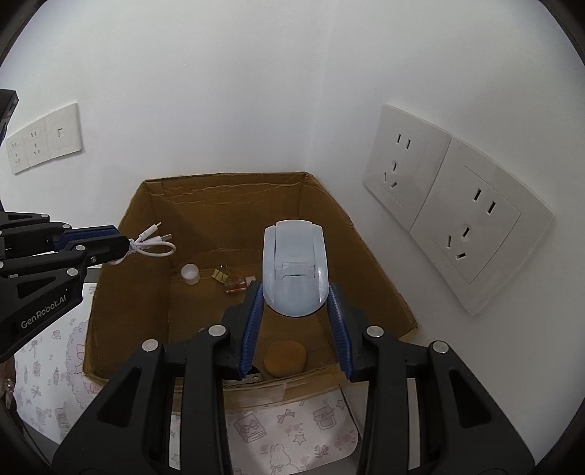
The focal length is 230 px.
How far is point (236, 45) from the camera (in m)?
0.226
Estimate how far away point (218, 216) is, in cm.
37.5
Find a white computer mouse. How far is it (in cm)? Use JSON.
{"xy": [293, 269], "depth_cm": 12.4}
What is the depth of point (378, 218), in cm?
21.1
